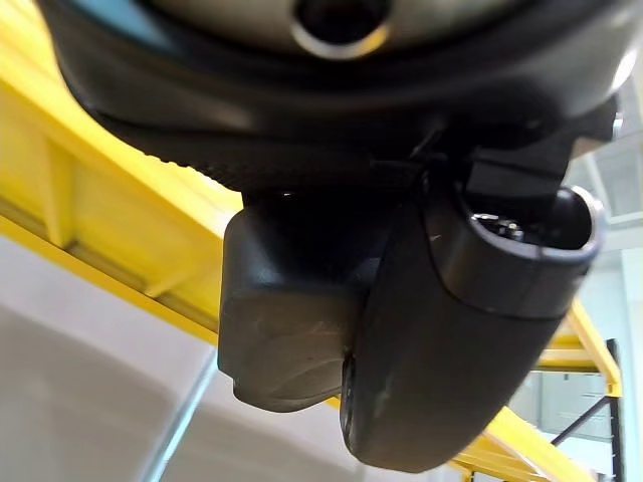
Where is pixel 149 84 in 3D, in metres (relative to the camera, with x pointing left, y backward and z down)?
(0.029, -0.048, -0.027)

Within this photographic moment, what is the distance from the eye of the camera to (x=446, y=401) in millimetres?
71

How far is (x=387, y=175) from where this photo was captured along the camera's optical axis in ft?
0.21

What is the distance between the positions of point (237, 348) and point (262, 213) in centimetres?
4.2

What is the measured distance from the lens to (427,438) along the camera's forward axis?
0.258 ft

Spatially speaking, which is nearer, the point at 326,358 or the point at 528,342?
the point at 528,342

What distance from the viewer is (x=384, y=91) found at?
49 millimetres

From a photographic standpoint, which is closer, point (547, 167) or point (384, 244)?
point (547, 167)

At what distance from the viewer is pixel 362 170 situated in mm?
62

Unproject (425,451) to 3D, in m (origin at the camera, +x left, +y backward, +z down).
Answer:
(-0.025, -0.081, 0.053)

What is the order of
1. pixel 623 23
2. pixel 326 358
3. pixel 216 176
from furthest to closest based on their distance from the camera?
1. pixel 326 358
2. pixel 216 176
3. pixel 623 23

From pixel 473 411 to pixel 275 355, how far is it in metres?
0.06

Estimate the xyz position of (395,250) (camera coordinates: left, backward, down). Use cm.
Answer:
(-1.4, -6.8, -0.1)

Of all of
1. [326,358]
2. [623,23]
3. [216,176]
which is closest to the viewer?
[623,23]

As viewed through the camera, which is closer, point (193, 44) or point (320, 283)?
point (193, 44)

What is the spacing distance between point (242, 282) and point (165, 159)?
0.110 feet

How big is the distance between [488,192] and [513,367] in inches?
1.43

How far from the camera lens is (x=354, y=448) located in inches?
3.44

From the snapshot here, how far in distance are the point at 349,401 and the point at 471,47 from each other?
3.38 inches

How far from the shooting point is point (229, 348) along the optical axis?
0.09 meters

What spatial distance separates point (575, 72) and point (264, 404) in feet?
0.40

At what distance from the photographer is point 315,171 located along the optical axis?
63 millimetres

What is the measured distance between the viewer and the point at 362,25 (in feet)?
0.14
